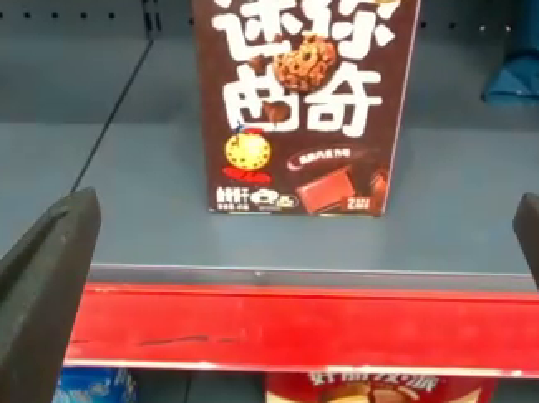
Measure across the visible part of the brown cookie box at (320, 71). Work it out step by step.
True span: about 9.6 cm
Edge pixels: (199, 71), (407, 71)
Span in pixels = 407 - 199 = 208 px
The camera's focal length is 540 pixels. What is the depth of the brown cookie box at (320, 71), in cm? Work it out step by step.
Depth = focal length * true span / span in pixels = 540 * 9.6 / 208 = 24.9 cm
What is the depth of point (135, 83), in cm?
41.1
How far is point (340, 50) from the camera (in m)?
0.242
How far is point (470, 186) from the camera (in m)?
0.312
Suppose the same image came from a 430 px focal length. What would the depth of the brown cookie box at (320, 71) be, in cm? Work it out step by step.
Depth = focal length * true span / span in pixels = 430 * 9.6 / 208 = 19.8 cm
